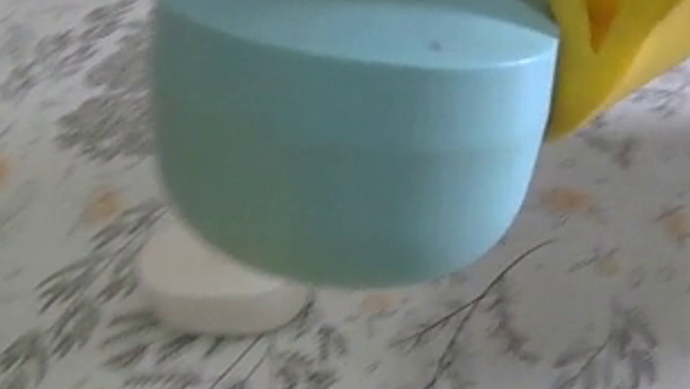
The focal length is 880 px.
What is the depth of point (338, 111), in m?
0.071
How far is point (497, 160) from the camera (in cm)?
7.8
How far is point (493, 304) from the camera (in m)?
0.323
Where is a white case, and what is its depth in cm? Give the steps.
Position in the image: (223, 282)
Endpoints: (140, 254), (272, 327)
Size in pixels = √((272 − 140)² + (327 − 254)²) = 151 px
Real size ≈ 5.3 cm
Distance = focal length × real size / size in pixels = 880 × 5.3 / 151 = 30.9 cm
